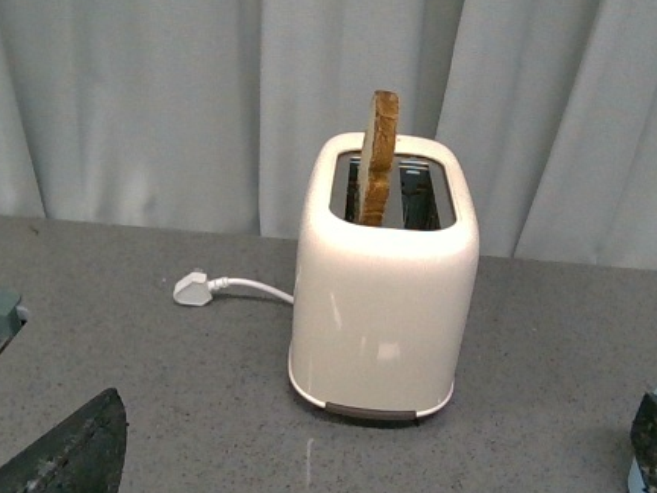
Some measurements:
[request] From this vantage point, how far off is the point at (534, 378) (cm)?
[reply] Depth: 54.2 cm.
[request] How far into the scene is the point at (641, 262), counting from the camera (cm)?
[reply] It's 72.2 cm away.
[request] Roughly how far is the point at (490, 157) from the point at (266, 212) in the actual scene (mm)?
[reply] 261 mm
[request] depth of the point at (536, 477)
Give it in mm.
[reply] Estimated at 439 mm.
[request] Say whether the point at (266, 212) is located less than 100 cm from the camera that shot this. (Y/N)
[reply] Y
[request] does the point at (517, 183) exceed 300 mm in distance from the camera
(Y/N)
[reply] Y
